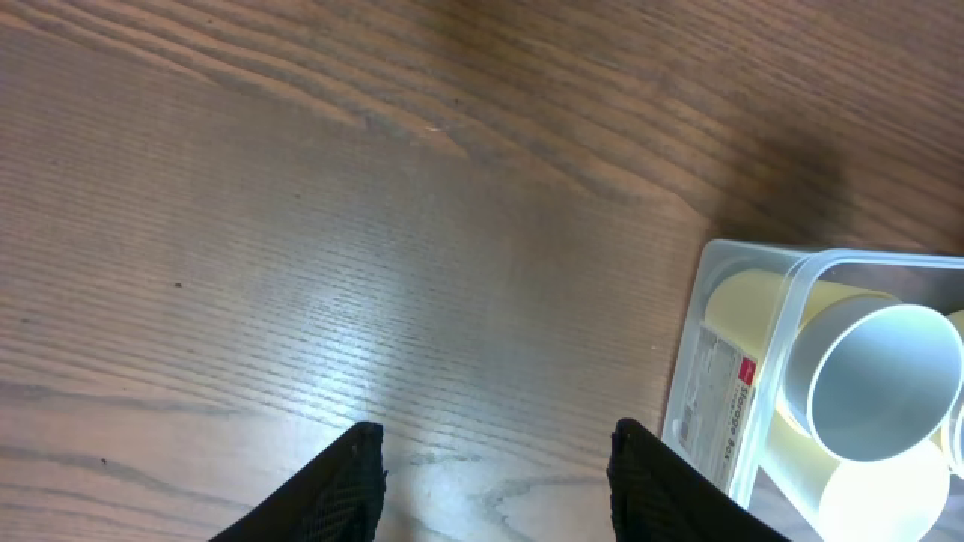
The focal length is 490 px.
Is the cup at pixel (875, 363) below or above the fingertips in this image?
above
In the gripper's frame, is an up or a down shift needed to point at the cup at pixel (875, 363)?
down
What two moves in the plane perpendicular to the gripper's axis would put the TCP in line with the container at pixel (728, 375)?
right 12.7 cm; down 8.8 cm
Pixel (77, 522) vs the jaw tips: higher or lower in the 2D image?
lower
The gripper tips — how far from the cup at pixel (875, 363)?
23.6 cm
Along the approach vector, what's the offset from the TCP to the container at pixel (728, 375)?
13.4 cm
